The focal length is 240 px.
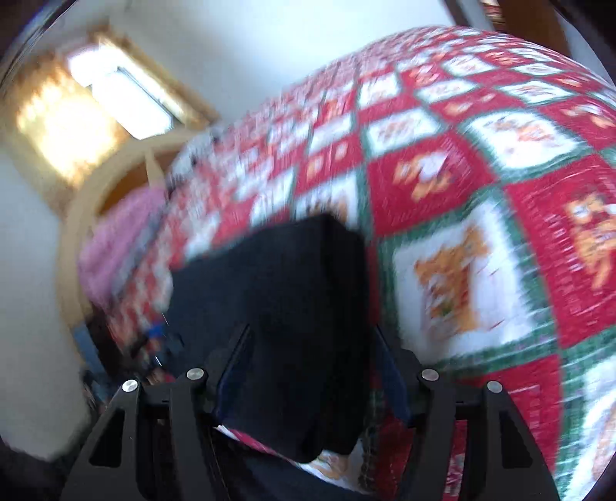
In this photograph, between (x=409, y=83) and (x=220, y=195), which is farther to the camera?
(x=220, y=195)

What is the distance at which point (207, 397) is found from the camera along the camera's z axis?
0.211 feet

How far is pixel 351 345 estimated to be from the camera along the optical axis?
12.4 cm

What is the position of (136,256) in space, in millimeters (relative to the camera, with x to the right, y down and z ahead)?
(-693, -36, 754)

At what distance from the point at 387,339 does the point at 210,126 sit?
215.4 cm

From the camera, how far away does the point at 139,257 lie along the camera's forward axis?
30.00 inches

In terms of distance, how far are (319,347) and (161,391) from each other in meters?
0.083

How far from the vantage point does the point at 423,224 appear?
5.57 inches

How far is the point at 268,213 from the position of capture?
301 millimetres

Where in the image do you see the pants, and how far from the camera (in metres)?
[292, 308], 0.140 metres

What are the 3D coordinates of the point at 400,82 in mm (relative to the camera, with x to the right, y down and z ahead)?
(170, -349, 328)

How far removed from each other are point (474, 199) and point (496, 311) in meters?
0.073

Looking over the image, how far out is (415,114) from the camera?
0.225m

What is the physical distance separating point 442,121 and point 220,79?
256.9 cm

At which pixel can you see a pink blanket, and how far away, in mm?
(115, 239), 699 mm

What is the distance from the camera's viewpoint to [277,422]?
110 mm

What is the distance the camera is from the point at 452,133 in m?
0.162

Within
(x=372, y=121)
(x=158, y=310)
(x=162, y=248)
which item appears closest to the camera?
(x=372, y=121)

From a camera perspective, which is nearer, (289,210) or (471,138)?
(471,138)
